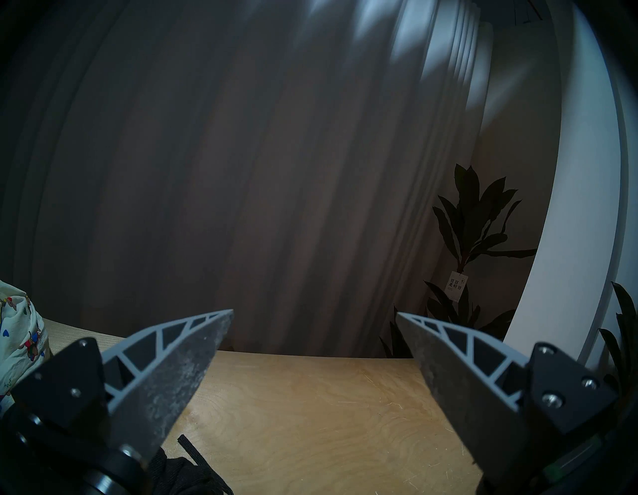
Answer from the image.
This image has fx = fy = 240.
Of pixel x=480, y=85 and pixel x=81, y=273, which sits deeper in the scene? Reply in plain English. That's pixel x=480, y=85.
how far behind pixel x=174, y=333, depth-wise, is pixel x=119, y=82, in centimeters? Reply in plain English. 56.6 centimeters behind.
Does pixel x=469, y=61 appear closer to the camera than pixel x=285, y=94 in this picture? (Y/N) N.
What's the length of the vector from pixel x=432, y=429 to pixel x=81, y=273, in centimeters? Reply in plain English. I get 110.4 centimeters.
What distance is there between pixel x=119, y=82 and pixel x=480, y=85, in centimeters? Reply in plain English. Roughly 188.5 centimeters in a straight line.
